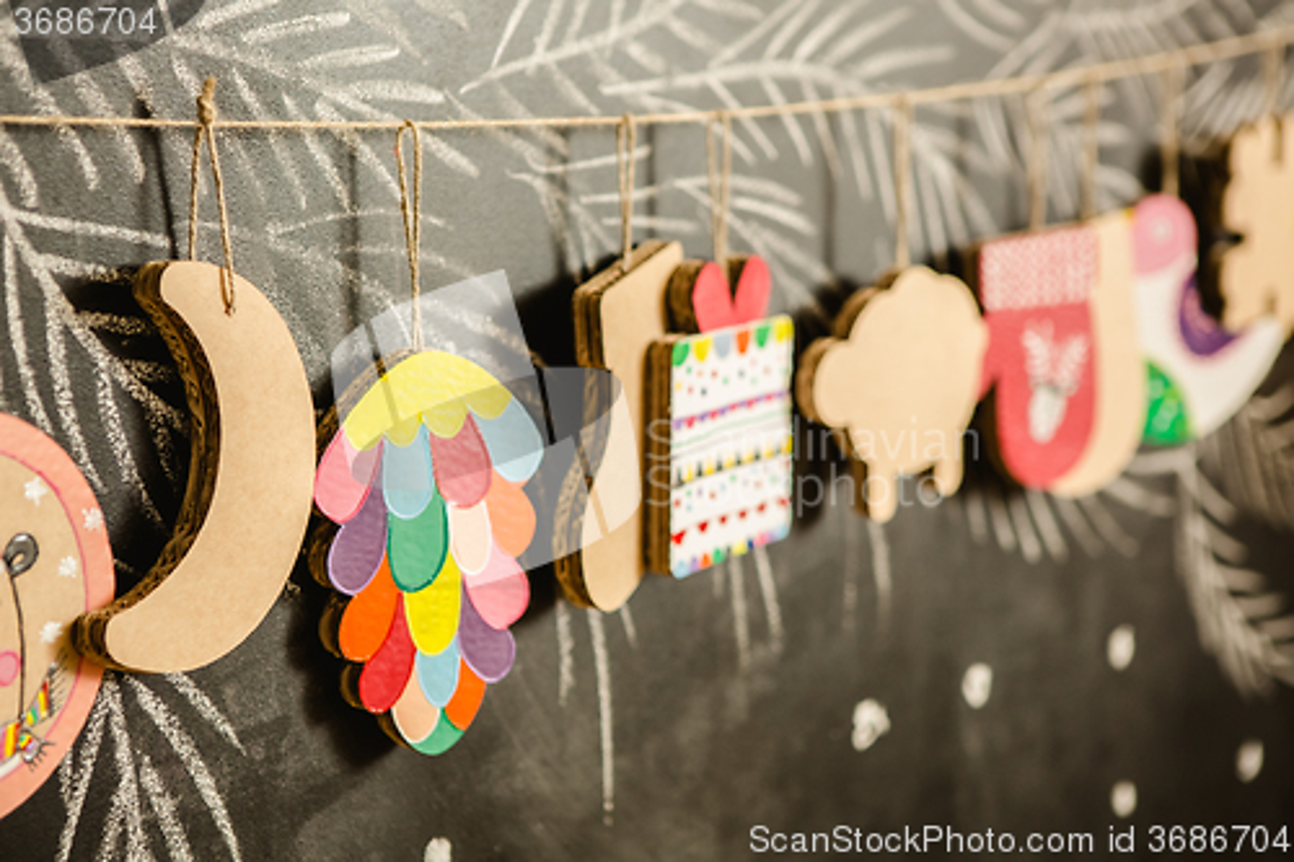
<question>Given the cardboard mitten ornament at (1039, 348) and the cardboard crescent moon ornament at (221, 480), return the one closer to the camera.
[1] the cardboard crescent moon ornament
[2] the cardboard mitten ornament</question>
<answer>[1] the cardboard crescent moon ornament</answer>
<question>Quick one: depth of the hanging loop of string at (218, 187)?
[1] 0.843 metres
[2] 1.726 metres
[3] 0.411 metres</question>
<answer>[3] 0.411 metres</answer>
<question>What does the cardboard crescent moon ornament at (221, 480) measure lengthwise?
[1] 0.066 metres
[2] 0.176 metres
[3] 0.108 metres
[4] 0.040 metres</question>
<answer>[3] 0.108 metres</answer>
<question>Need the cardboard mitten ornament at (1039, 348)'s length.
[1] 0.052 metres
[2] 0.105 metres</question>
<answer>[2] 0.105 metres</answer>
